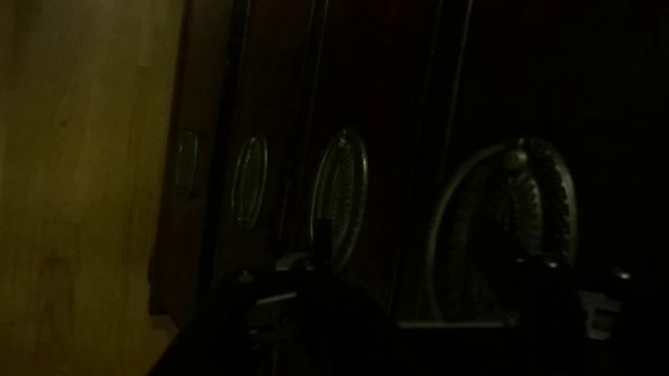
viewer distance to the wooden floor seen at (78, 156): 68.7 cm.
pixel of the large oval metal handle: (527, 203)
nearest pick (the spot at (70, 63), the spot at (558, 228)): The spot at (558, 228).
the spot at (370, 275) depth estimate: 24.9 cm.
